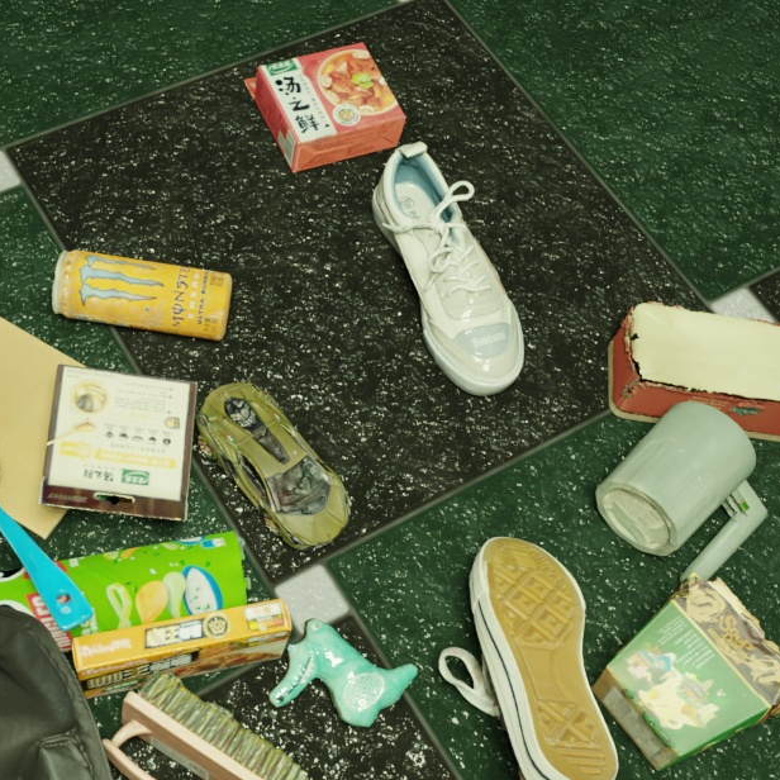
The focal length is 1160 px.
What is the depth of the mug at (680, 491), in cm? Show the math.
Endpoints: (744, 430), (634, 548)
Physical size ~ 13.0 cm
Size in pixels = sqrt((744 - 634)**2 + (548 - 430)**2) = 161 px
Depth = focal length * physical size / size in pixels = 1160 * 13.0 / 161 = 93.7 cm
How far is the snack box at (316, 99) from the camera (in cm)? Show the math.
Endpoints: (265, 121), (390, 88)
Physical size ~ 12.5 cm
Size in pixels = sqrt((390 - 265)**2 + (121 - 88)**2) = 129 px
Depth = focal length * physical size / size in pixels = 1160 * 12.5 / 129 = 112.4 cm
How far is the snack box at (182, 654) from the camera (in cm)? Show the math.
Endpoints: (74, 668), (293, 625)
Physical size ~ 16.2 cm
Size in pixels = sqrt((293 - 74)**2 + (668 - 625)**2) = 223 px
Depth = focal length * physical size / size in pixels = 1160 * 16.2 / 223 = 84.3 cm
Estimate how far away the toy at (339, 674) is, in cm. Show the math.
Endpoints: (287, 646), (399, 699)
Physical size ~ 9.3 cm
Size in pixels = sqrt((399 - 287)**2 + (699 - 646)**2) = 124 px
Depth = focal length * physical size / size in pixels = 1160 * 9.3 / 124 = 87.0 cm
